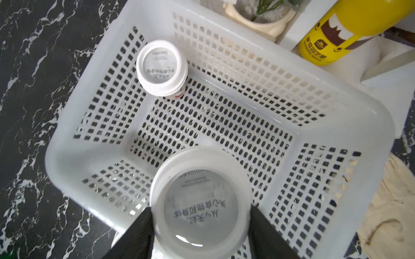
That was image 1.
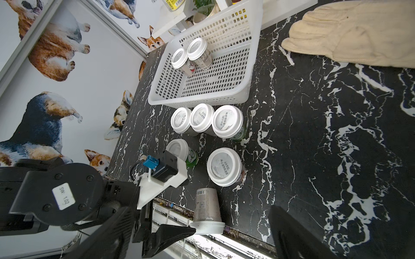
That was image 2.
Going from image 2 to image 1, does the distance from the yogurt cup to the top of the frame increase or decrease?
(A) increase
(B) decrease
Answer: B
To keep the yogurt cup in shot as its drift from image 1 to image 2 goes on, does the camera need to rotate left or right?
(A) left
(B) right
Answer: B
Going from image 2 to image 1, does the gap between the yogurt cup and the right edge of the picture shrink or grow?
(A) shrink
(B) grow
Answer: B
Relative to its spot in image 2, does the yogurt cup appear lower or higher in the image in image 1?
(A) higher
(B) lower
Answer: A
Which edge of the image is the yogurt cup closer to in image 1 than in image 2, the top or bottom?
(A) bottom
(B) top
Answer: B
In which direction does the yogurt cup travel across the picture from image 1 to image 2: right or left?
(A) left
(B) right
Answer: B
